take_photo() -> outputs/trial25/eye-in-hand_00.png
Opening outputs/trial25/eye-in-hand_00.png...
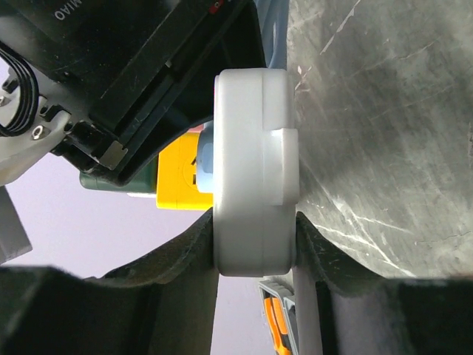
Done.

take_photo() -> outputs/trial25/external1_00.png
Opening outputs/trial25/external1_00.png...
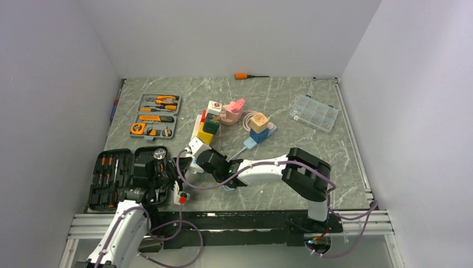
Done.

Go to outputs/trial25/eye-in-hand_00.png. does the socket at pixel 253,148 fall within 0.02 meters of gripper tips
no
